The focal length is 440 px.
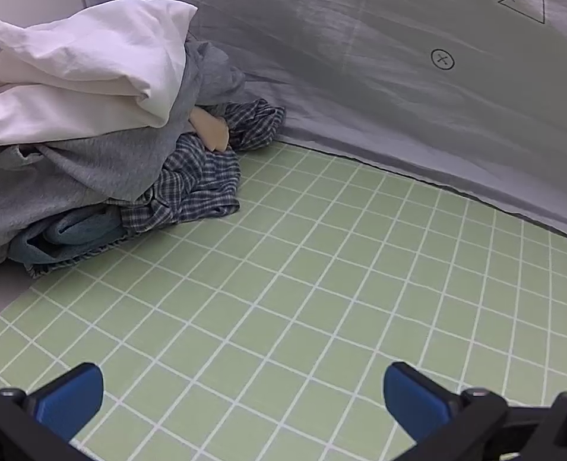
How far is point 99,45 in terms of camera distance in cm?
34.8

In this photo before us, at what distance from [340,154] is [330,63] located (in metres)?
0.130

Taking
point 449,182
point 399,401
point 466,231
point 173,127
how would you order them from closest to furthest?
point 399,401
point 173,127
point 466,231
point 449,182

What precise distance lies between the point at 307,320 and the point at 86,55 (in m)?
0.303

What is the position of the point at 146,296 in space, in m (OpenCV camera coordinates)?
(-0.132, 0.063, 0.409)

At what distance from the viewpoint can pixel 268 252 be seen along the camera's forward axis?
45.7 centimetres

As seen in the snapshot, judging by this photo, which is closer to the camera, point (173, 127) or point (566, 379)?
point (566, 379)

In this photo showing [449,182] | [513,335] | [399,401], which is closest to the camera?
[399,401]

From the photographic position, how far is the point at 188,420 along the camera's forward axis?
0.306 m

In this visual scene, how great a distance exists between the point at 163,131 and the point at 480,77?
0.362m

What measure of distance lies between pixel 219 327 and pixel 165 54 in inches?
9.86

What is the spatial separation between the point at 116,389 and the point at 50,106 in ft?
0.838

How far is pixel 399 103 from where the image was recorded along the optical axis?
55.0cm

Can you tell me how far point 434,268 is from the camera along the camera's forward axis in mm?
434

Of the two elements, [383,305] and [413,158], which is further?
[413,158]

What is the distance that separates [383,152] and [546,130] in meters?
0.224

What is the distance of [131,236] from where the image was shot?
1.511 ft

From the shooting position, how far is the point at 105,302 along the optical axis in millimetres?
401

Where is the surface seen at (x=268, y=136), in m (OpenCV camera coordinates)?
(-0.021, -0.133, 0.614)

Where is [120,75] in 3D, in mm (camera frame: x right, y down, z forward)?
(-131, -128, 328)

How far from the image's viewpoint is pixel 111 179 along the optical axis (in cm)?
37.1

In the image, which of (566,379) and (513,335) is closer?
(566,379)

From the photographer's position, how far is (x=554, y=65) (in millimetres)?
393
